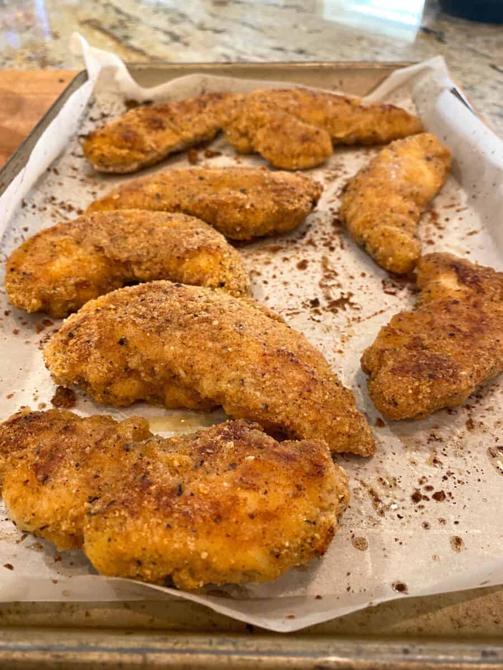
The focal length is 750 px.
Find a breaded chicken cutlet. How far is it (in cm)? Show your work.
Position in the image: (247, 128)
Opposite edges: (86, 139), (416, 118)
Span in pixels = sqrt((416 - 86)^2 + (139 - 118)^2) = 331 px
Physical span: about 18.5 cm
Distance = focal length * physical span / span in pixels = 750 * 18.5 / 331 = 41.9 cm
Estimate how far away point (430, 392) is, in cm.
28.2
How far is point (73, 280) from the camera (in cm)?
32.2
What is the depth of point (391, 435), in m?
0.286
